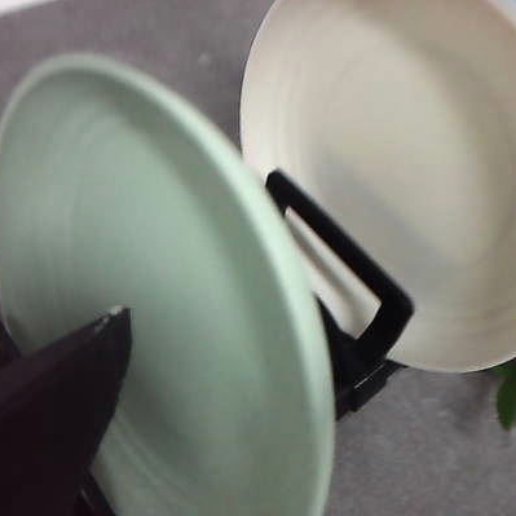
1. from the fingertips, is the green plate at <153, 283> under 19 cm away
A: Yes
B: No
A
